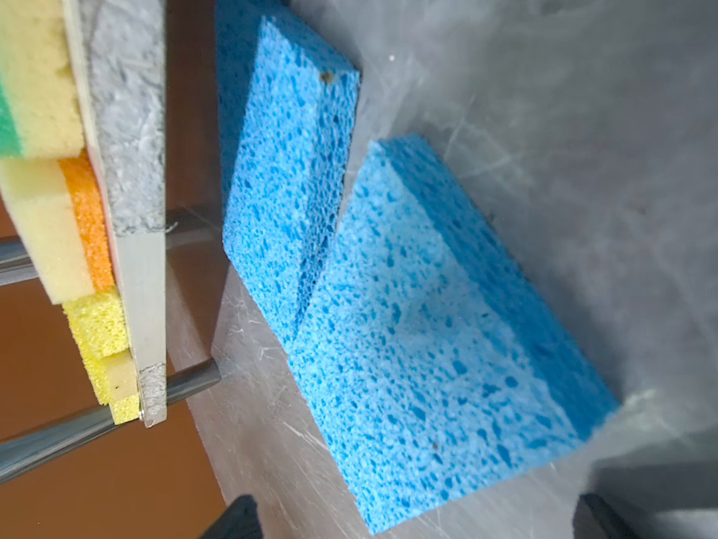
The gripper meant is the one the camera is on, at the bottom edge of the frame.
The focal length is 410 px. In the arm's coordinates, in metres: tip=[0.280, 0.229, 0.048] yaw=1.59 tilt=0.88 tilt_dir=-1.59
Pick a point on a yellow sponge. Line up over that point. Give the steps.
Yellow sponge: pixel (34, 192)
Spot straight below the gripper: (467, 470)
Offset right in the image ≈ -0.102 m
Offset up in the image ≈ 0.058 m
Image right, in the arm's axes = (cos(yaw), sin(yaw)) = (cos(1.59), sin(1.59)) = (-0.019, 1.000)
Image up, in the arm's axes = (-sin(yaw), cos(yaw)) = (-1.000, -0.019)
Move = offset right · image right + offset up · image up = -0.102 · (-0.019, 1.000) + 0.058 · (-1.000, -0.019) = (-0.056, -0.103) m
Target = tip + move = (0.280, 0.229) + (-0.056, -0.103) = (0.224, 0.126) m
Distance to move = √((-0.056)² + (-0.103)²) = 0.117 m
Lined up to begin with (within 0.02 m)? 0.117 ≥ 0.02, so no
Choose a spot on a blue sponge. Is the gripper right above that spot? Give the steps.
Blue sponge: pixel (288, 85)
Spot straight below the gripper: (467, 470)
Offset right in the image ≈ -0.078 m
Offset up in the image ≈ 0.083 m
Image right, in the arm's axes = (cos(yaw), sin(yaw)) = (cos(1.59), sin(1.59)) = (-0.019, 1.000)
Image up, in the arm's axes = (-sin(yaw), cos(yaw)) = (-1.000, -0.019)
Move = offset right · image right + offset up · image up = -0.078 · (-0.019, 1.000) + 0.083 · (-1.000, -0.019) = (-0.082, -0.080) m
Target = tip + move = (0.280, 0.229) + (-0.082, -0.080) = (0.198, 0.149) m
Distance to move = √((-0.082)² + (-0.080)²) = 0.115 m
Lined up (within 0.02 m)? 0.115 ≥ 0.02, so no
